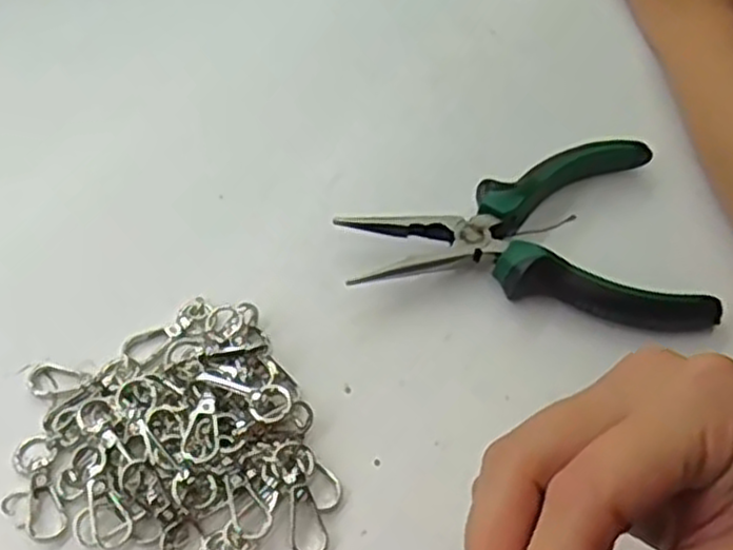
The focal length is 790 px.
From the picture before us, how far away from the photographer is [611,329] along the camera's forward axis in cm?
33.4

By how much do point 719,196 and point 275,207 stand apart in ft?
0.674

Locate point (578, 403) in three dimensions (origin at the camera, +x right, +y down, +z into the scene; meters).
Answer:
(0.054, 0.033, 0.207)

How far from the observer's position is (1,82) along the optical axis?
379 millimetres

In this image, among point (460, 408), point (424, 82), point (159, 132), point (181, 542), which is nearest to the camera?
point (181, 542)

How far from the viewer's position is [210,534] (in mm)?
271

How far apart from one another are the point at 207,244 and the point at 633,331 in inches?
7.15

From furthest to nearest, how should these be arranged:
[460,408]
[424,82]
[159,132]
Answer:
[424,82]
[159,132]
[460,408]

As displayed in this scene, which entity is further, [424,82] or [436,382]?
[424,82]

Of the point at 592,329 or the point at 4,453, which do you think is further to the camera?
the point at 592,329

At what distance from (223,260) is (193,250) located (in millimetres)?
14

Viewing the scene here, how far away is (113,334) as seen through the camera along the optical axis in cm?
31.0

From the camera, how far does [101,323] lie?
31.2cm

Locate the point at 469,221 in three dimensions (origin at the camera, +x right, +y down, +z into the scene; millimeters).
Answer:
(44, -23, 347)

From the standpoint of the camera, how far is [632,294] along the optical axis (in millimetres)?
331

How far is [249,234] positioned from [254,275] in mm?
20

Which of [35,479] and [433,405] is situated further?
[433,405]

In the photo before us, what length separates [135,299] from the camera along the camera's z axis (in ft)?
1.044

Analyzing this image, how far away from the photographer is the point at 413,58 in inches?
16.65

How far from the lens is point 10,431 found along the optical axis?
28.5 cm

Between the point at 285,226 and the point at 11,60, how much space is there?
0.557 feet

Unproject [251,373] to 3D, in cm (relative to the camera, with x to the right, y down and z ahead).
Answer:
(-4.4, 3.8, 30.0)
